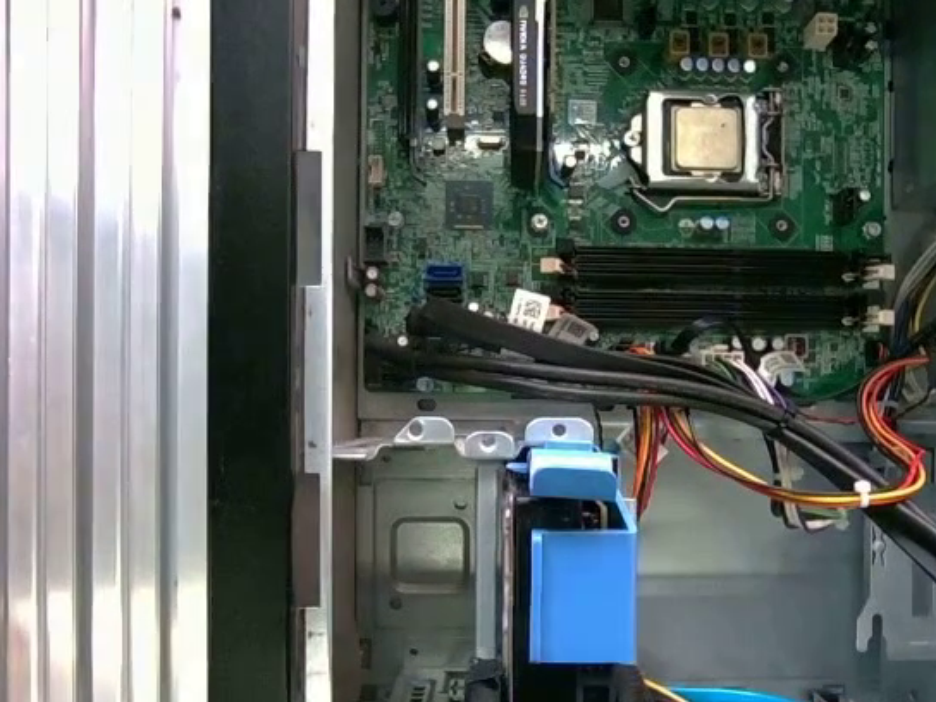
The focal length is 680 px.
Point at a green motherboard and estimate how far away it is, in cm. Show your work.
Position in the image: (444, 202)
Edge pixels: (363, 167), (885, 167)
Size in the image = 885 - 363 = 522 px
True size ≈ 24.4 cm
Depth = focal length × true size / size in the image = 680 × 24.4 / 522 = 31.8 cm
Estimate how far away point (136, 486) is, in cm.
32.3
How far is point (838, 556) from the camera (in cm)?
33.5
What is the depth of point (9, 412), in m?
0.321
